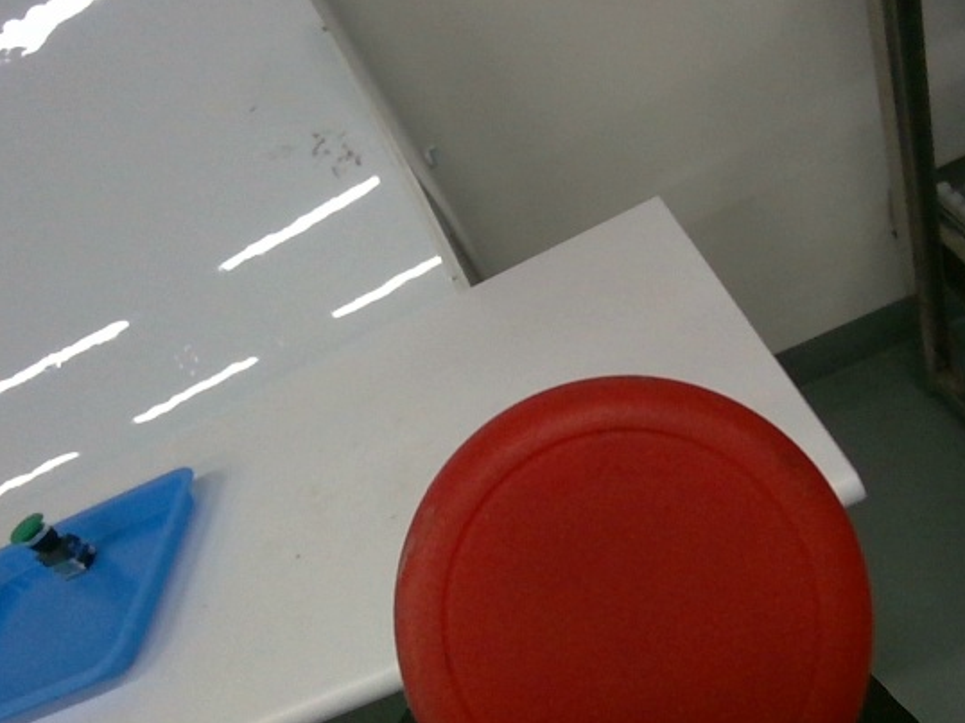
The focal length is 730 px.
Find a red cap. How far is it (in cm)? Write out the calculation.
Location: (635, 610)
Edge pixels: (397, 601), (869, 601)
Apparent size = 869 - 397 = 472 px
Actual size: about 4.2 cm
Distance from the camera = focal length * actual size / apparent size = 730 * 4.2 / 472 = 6.5 cm
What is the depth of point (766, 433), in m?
0.066
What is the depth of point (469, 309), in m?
0.823
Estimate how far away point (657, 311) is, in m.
0.680
